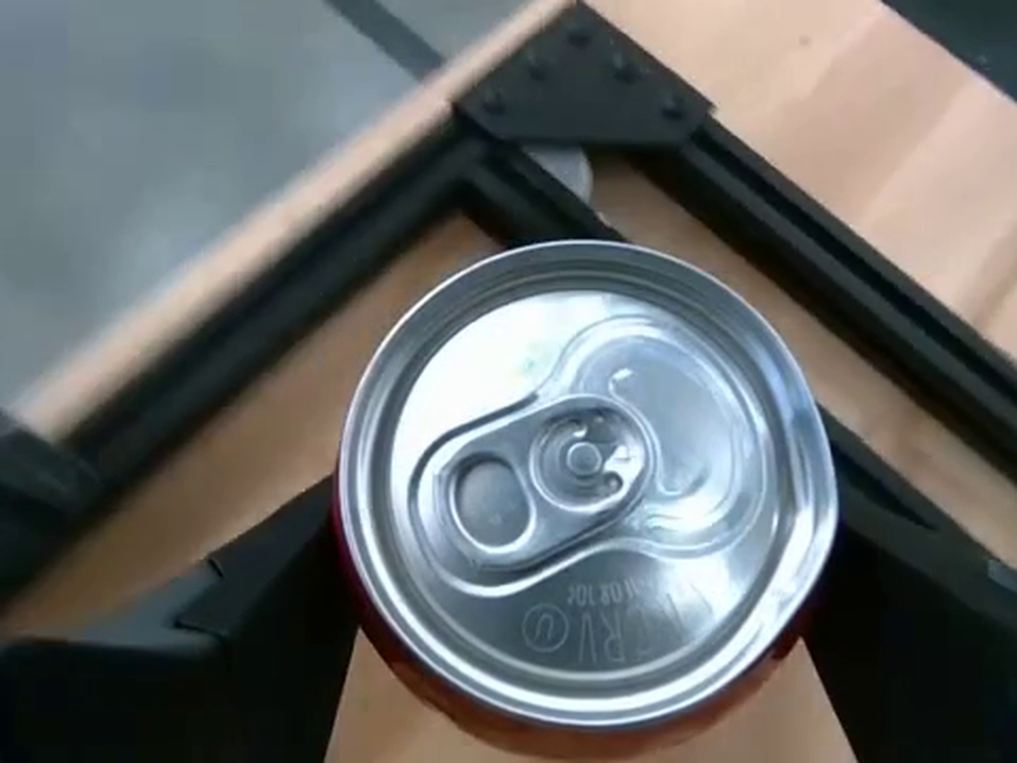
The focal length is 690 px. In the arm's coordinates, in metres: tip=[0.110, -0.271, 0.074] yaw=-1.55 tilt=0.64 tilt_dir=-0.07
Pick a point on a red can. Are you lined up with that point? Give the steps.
Red can: pixel (583, 477)
Going straight down, the gripper lands at: (588, 497)
Offset right in the image ≈ -0.005 m
Offset up in the image ≈ -0.001 m
Image right, in the arm's axes = (cos(yaw), sin(yaw)) = (cos(-1.55), sin(-1.55)) = (0.021, -1.000)
Image up, in the arm's axes = (-sin(yaw), cos(yaw)) = (1.000, 0.021)
Move = offset right × image right + offset up × image up = -0.005 × (0.021, -1.000) + (-0.001) × (1.000, 0.021) = (-0.001, 0.005) m
Goal = tip + move = (0.110, -0.271) + (-0.001, 0.005) = (0.109, -0.266) m
Distance to move = √((-0.001)² + 0.005²) = 0.005 m
Lined up (within 0.02 m)? 0.005 < 0.02, so yes
